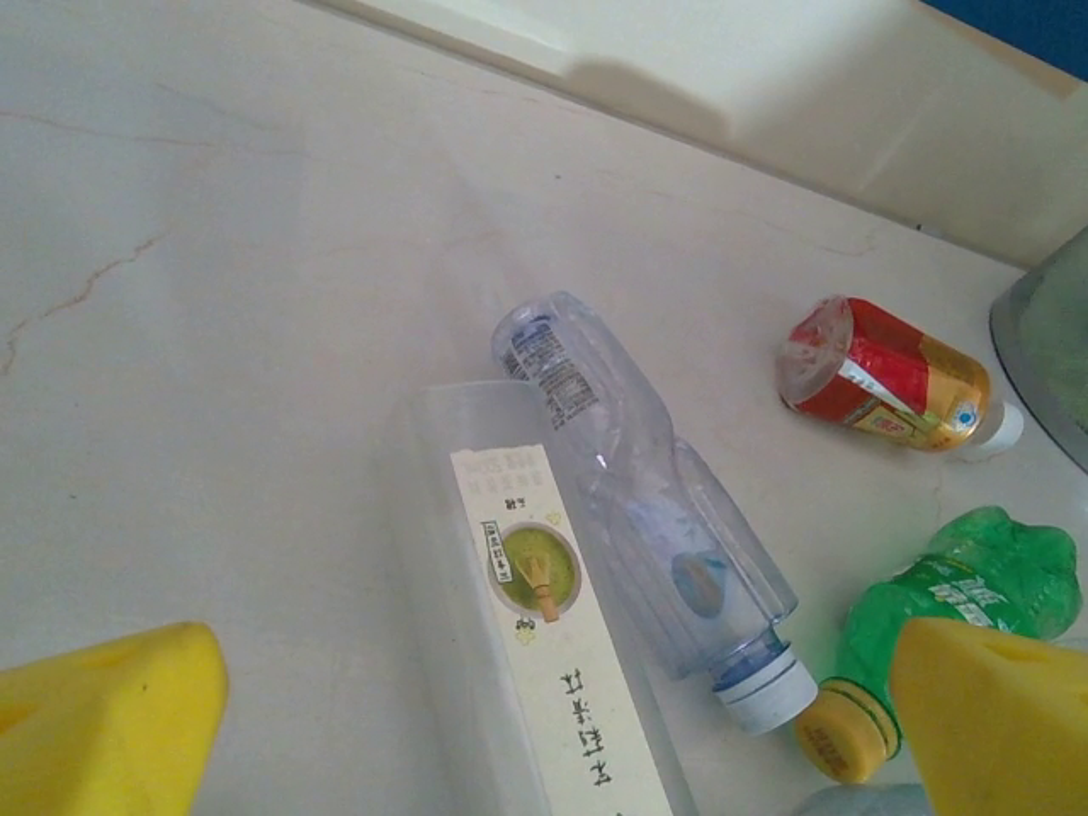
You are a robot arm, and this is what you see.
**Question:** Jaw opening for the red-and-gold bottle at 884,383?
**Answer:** 6.0 cm

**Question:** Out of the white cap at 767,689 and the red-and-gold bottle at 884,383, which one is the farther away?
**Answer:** the red-and-gold bottle

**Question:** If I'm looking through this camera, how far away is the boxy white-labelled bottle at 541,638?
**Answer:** 18.9 cm

